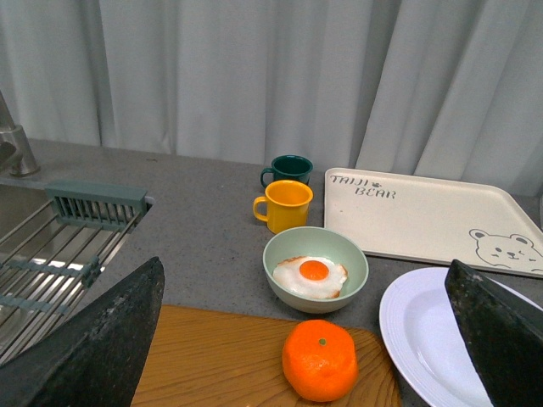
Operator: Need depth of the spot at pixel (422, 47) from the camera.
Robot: 59.2 cm.
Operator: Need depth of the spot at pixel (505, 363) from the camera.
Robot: 7.7 cm.
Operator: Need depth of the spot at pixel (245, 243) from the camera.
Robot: 54.0 cm.
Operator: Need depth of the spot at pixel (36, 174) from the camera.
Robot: 70.2 cm.
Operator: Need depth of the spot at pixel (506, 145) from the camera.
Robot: 66.6 cm.
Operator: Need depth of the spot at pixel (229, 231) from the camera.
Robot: 56.4 cm.
